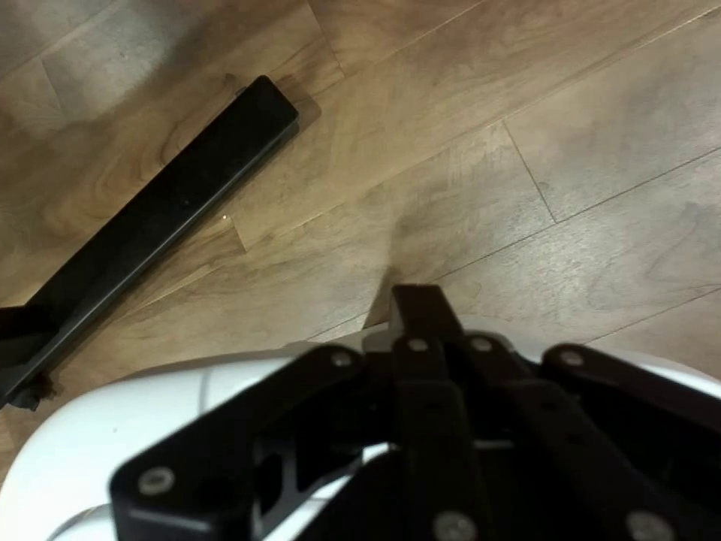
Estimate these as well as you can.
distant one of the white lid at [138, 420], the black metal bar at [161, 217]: the black metal bar
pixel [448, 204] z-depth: 29.8 in
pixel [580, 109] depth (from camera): 28.5 in
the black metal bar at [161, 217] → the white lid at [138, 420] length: 23.1 in
